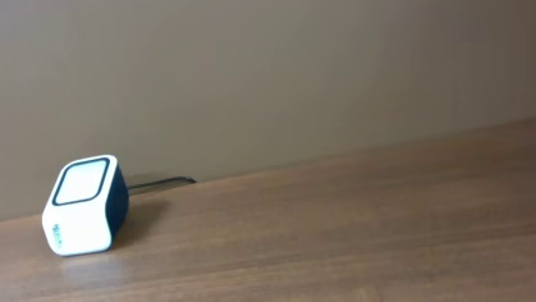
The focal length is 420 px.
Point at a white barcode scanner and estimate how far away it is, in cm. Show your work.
Pixel: (86, 207)
Opposite edges: (44, 212), (129, 198)
Size in the image = √((129 − 44)² + (212 − 198)²) = 86 px
Real size ≈ 11.5 cm
Depth = focal length × real size / size in the image = 420 × 11.5 / 86 = 56.2 cm
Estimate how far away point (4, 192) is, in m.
0.69
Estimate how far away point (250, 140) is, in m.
0.61
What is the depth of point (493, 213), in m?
0.40
